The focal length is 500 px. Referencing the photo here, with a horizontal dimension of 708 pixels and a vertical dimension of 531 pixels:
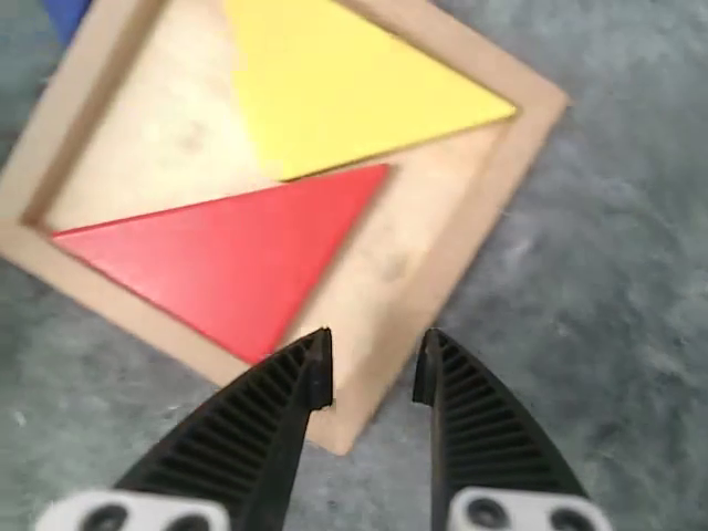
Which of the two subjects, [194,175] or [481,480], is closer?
[481,480]

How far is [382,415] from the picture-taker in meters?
0.152

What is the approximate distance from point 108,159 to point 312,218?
61mm

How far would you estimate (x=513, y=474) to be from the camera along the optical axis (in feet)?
0.270

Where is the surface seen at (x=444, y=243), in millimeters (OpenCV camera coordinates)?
(22, -6, 141)

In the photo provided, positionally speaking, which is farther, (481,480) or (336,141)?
(336,141)

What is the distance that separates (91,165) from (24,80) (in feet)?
0.108

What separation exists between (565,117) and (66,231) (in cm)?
14.6

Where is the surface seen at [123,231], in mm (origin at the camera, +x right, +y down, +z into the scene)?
(-67, -10, 139)

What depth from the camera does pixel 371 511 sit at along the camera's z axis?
6.09 inches

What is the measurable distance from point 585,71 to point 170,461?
0.144 meters

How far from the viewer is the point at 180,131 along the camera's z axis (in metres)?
0.143

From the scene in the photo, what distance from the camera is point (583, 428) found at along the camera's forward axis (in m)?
0.153

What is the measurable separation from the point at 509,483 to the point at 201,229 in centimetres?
10.1

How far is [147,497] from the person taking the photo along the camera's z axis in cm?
7.4

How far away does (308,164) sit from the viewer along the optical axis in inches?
5.46

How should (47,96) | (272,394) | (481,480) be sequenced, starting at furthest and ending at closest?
(47,96), (272,394), (481,480)

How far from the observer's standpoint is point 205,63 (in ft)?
0.461

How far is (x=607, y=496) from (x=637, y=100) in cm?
11.9

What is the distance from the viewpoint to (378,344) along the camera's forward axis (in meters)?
0.144

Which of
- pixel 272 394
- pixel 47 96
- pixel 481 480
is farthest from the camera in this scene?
pixel 47 96

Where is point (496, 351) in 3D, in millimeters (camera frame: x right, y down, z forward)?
(40, 26, 151)

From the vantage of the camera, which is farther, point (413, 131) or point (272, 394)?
point (413, 131)
